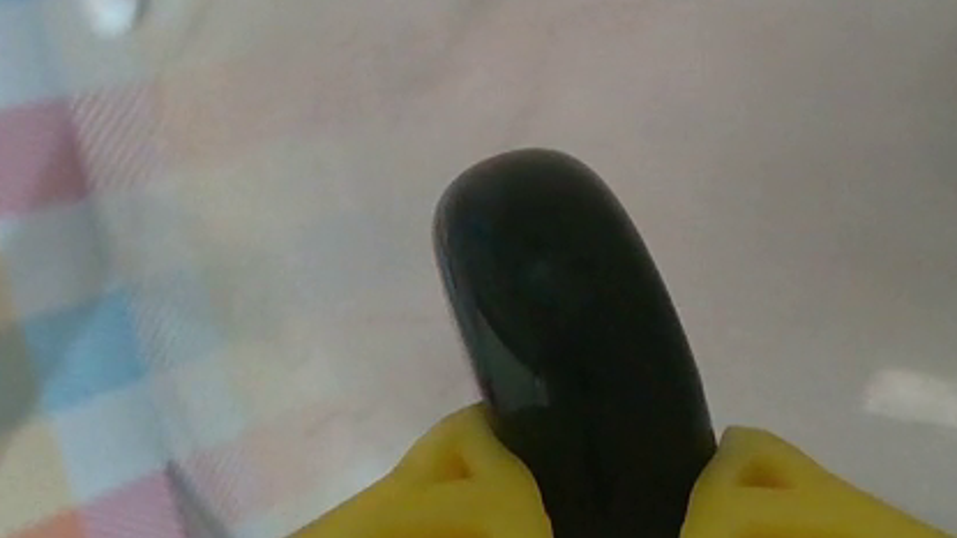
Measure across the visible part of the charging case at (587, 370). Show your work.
Physical size ≈ 2.1 cm
Endpoints: (482, 413), (683, 332)
Apparent size = √((683 - 482)² + (413 - 332)²) = 217 px
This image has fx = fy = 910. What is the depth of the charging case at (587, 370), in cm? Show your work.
Depth = focal length × physical size / apparent size = 910 × 2.1 / 217 = 8.8 cm
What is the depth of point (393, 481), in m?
0.078
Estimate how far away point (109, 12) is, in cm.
43.8
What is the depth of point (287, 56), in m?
0.315
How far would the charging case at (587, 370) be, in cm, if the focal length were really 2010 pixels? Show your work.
Depth = focal length × physical size / apparent size = 2010 × 2.1 / 217 = 19.5 cm
